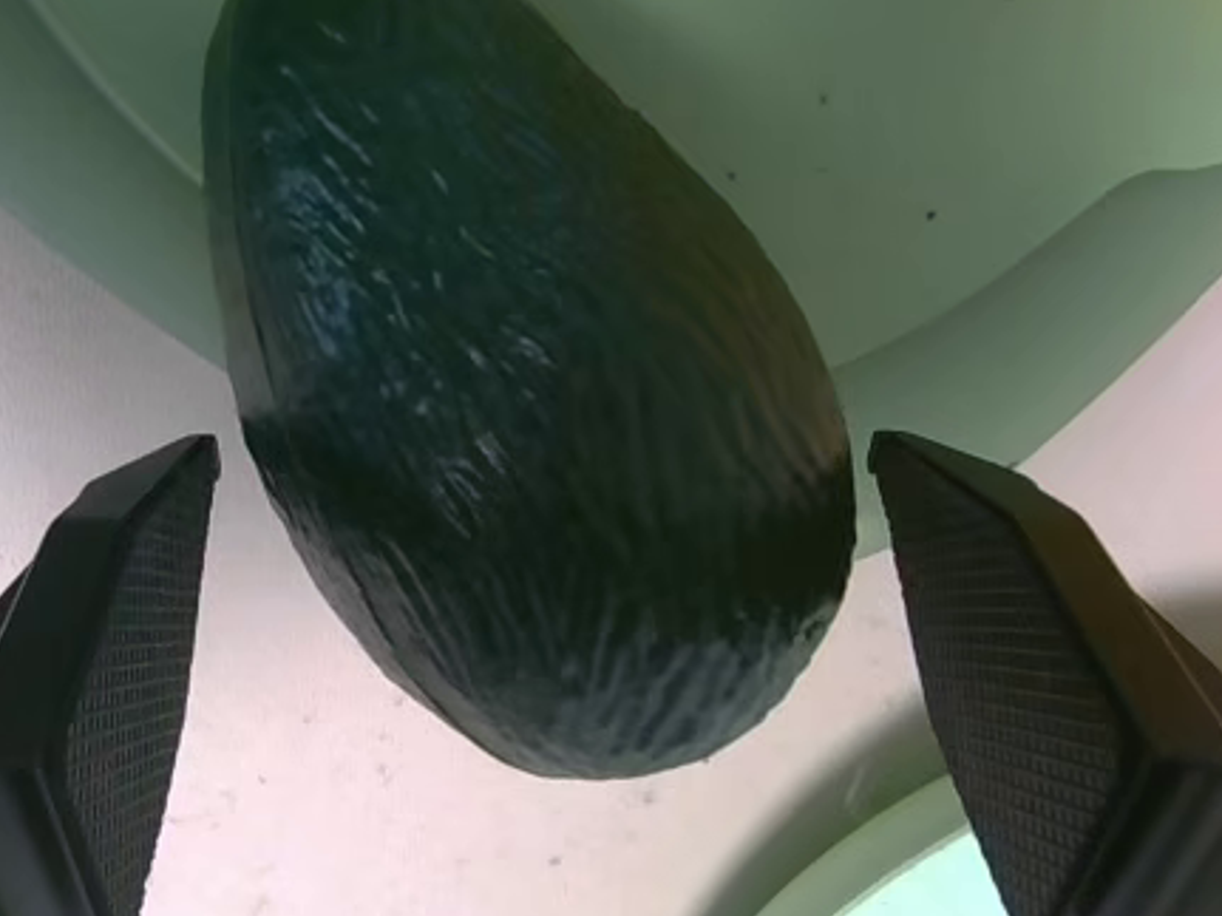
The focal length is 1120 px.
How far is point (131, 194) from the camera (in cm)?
14.4
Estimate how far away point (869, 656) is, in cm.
18.8
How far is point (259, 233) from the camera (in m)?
0.110
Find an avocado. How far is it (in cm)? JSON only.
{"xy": [531, 378], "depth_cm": 10.1}
